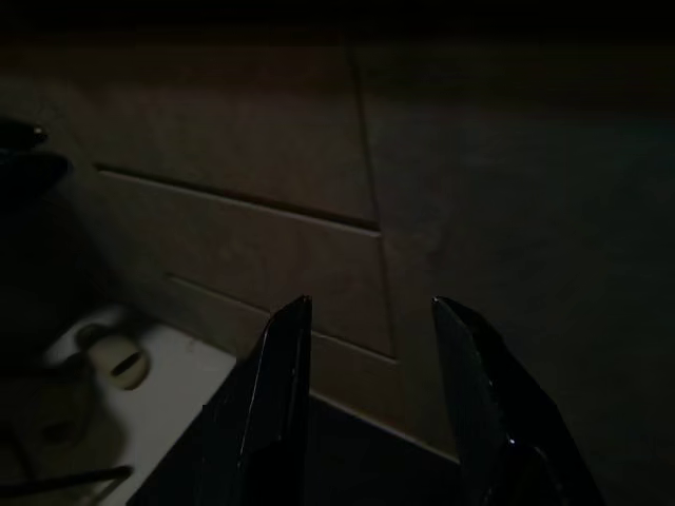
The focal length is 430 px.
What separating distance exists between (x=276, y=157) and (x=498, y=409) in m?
0.382

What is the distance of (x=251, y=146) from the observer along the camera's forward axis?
431 millimetres

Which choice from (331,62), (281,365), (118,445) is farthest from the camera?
(118,445)

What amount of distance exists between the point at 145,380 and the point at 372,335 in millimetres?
675

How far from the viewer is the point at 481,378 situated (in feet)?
0.260

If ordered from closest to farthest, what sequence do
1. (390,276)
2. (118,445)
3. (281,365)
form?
(281,365)
(390,276)
(118,445)

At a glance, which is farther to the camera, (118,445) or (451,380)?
(118,445)

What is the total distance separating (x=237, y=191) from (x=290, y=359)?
0.431 m

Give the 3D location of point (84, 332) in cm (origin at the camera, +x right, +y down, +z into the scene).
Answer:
(-62.1, 20.9, 104.8)

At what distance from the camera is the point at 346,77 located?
32.1cm

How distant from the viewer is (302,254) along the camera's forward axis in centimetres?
50.7

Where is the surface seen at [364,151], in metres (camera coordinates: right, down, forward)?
(0.023, -0.082, 0.361)

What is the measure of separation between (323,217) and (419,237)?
10.7 cm

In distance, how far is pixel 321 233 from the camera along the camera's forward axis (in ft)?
1.534

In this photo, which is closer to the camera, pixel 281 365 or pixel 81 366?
pixel 281 365

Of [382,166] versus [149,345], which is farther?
[149,345]

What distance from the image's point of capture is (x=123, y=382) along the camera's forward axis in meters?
0.947

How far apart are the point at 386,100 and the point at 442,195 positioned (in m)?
0.089

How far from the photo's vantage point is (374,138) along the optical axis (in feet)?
1.136

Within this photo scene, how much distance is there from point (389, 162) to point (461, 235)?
8.7cm

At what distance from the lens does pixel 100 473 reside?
838mm

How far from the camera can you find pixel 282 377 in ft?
0.251

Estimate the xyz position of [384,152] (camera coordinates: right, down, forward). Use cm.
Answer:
(3.9, -7.8, 35.0)
